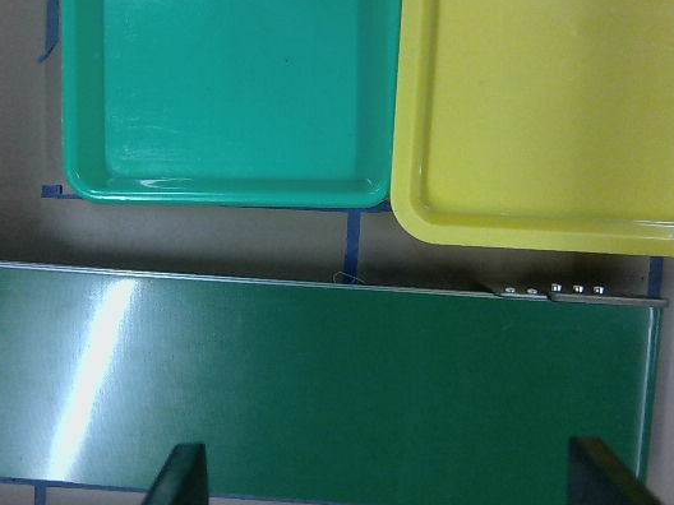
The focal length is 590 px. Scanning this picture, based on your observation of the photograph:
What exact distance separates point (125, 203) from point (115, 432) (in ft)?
0.540

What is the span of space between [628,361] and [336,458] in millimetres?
207

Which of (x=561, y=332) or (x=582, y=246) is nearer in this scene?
(x=561, y=332)

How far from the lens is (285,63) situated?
1.483ft

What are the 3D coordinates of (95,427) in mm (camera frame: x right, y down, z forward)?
(-167, 121, 414)

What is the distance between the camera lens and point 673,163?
44.8 centimetres

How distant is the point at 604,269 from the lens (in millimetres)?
459

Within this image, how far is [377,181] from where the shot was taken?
0.439m

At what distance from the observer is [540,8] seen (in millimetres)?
441

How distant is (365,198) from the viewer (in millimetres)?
435

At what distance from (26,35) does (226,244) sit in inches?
8.92

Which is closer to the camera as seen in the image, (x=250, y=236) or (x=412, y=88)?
(x=412, y=88)

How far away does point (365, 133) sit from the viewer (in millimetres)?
454

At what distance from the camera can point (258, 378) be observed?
0.407 metres

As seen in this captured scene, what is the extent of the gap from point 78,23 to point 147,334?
0.775ft

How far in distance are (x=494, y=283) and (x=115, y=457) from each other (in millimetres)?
304

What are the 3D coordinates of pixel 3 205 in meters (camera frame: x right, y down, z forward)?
(-0.266, -0.037, 0.474)

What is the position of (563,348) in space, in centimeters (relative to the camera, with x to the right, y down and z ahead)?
(15.1, 6.4, 39.8)

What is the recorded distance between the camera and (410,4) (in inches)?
16.45

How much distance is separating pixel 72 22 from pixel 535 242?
37.6cm

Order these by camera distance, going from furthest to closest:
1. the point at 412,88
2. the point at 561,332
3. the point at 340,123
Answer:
1. the point at 340,123
2. the point at 412,88
3. the point at 561,332

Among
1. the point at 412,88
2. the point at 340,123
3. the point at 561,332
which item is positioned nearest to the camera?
the point at 561,332

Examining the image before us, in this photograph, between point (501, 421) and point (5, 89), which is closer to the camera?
point (501, 421)
